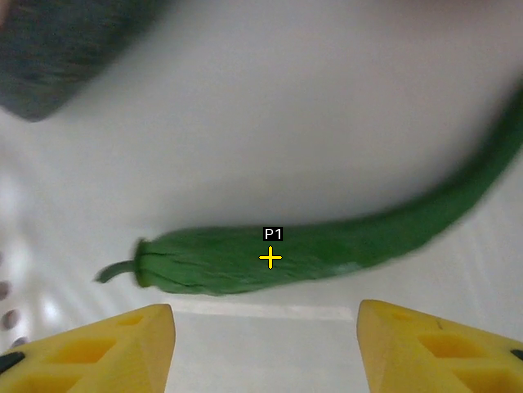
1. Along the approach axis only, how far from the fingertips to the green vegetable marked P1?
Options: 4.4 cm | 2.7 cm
2.7 cm
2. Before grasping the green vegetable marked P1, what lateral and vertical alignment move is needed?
0.2 cm right, then 0.2 cm up.
